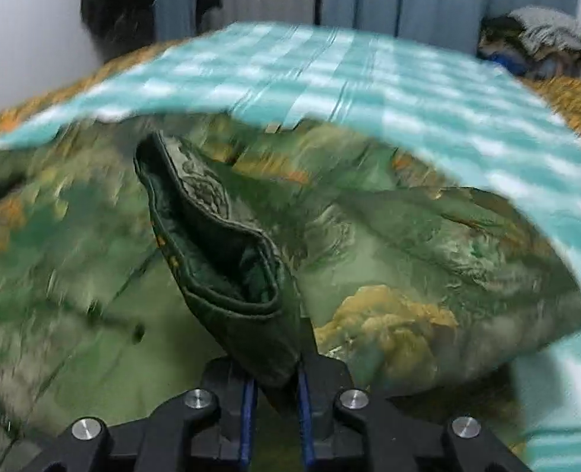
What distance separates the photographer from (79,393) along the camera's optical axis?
0.538ft

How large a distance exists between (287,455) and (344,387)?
0.10m

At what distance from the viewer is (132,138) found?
0.44m

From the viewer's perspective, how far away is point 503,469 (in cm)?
5.0

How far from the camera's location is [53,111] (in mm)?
624

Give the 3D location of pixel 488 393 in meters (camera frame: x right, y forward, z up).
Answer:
(0.120, 0.183, -0.096)

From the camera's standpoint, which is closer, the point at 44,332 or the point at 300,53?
the point at 44,332

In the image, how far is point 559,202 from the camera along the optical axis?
459 millimetres

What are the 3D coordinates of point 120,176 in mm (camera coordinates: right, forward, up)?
(-190, 374, 66)

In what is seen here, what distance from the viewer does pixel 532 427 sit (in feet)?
0.59

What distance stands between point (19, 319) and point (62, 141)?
0.31 m

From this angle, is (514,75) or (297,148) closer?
(297,148)

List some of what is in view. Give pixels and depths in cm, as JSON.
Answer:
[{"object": "dark green sleeve cuff", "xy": [221, 236], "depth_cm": 9.2}]

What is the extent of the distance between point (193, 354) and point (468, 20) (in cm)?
239.2

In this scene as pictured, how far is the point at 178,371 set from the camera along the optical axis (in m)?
0.19

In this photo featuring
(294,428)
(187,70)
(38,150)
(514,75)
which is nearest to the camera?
(294,428)

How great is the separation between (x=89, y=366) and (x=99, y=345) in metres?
0.02

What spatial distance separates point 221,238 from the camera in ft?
0.30
